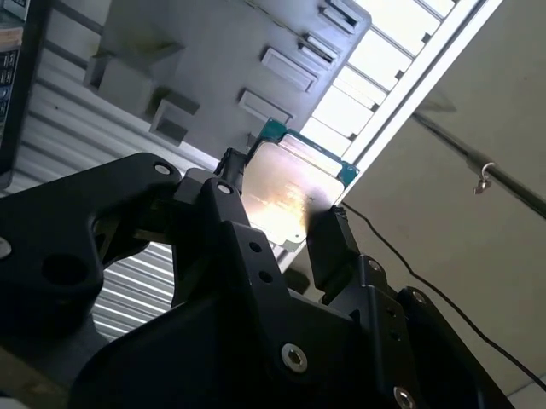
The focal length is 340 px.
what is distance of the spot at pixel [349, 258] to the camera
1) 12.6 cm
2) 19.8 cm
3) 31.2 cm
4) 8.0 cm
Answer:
1)
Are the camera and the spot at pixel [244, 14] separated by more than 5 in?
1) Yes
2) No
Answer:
1)
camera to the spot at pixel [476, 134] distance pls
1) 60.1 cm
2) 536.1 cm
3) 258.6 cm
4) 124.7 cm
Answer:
4)
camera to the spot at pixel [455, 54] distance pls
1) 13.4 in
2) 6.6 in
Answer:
1)
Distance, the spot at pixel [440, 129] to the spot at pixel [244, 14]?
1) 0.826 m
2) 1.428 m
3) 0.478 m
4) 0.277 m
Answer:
3)
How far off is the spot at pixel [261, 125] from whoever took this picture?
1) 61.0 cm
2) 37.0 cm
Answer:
2)
